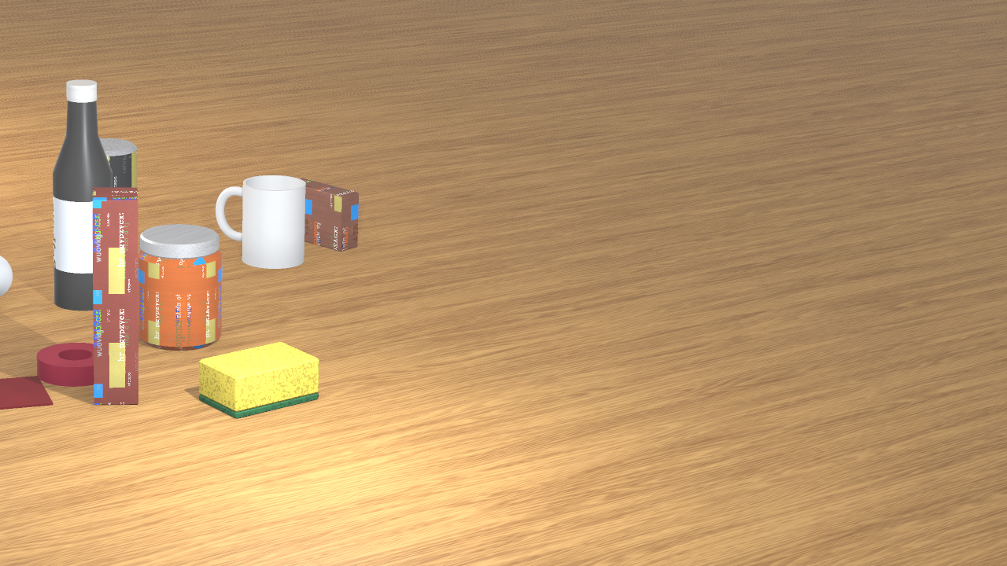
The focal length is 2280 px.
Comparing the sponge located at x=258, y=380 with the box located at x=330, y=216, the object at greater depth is the box.
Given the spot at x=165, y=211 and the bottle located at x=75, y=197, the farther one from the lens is the spot at x=165, y=211.
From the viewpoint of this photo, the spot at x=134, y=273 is two hundred three centimetres away.
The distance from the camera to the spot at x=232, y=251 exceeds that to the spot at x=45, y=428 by fifty-five centimetres.
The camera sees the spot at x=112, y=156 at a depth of two hundred forty-seven centimetres.
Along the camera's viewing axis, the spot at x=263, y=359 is two hundred eight centimetres out.
